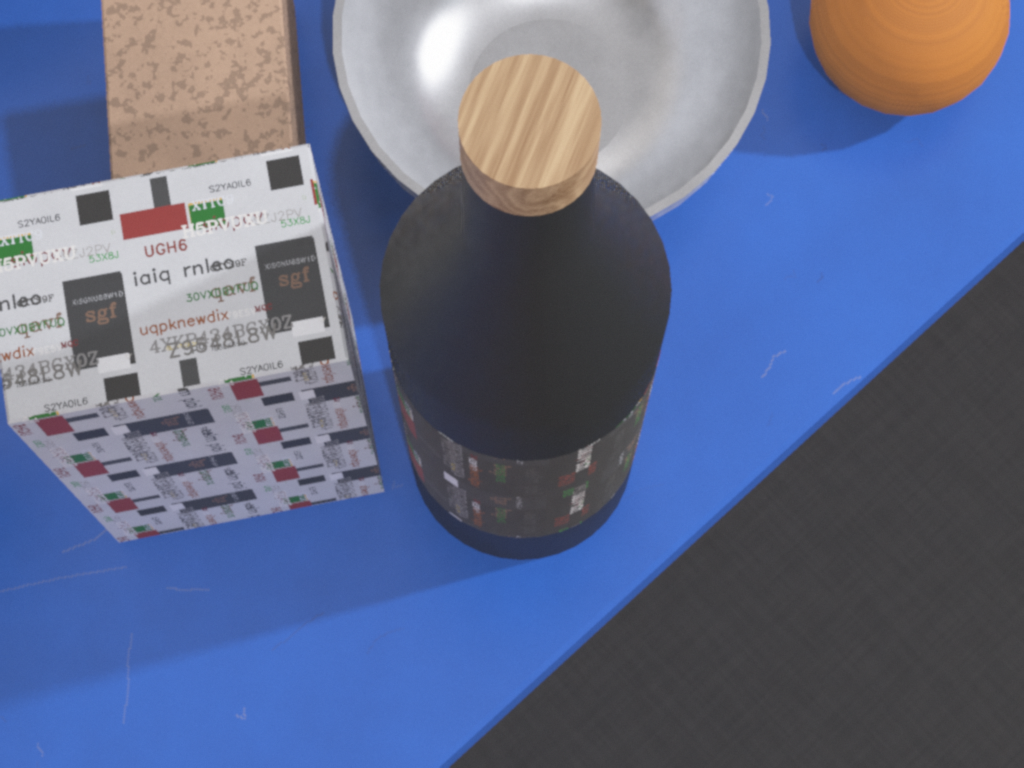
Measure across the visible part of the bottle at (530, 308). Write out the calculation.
Real size ≈ 7.5 cm
Endpoints: (381, 271), (662, 341)
Size in the image = sqrt((662 - 381)^2 + (341 - 271)^2) = 290 px
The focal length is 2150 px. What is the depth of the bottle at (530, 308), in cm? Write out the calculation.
Depth = focal length * real size / size in the image = 2150 * 7.5 / 290 = 55.6 cm
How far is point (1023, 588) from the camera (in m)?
1.377
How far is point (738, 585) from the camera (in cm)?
137.7
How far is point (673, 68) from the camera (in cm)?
76.4
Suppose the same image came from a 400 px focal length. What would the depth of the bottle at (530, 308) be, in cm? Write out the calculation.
Depth = focal length * real size / size in the image = 400 * 7.5 / 290 = 10.3 cm
